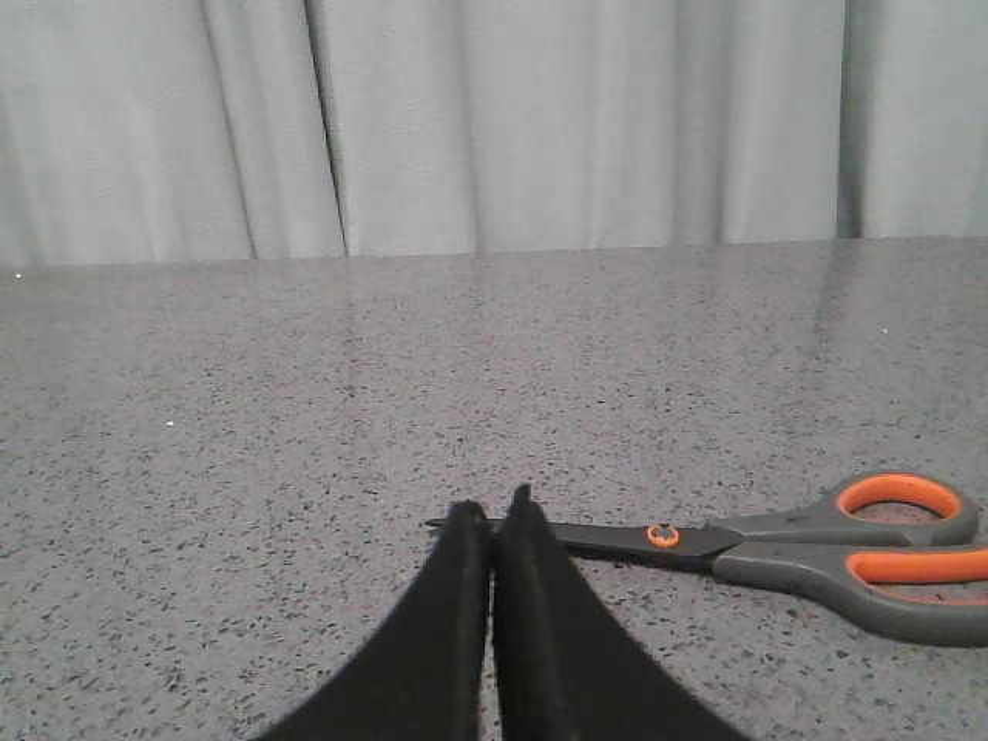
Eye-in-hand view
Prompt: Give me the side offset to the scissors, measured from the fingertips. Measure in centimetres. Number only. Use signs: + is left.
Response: -10.6

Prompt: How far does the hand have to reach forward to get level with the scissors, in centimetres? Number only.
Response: 10.0

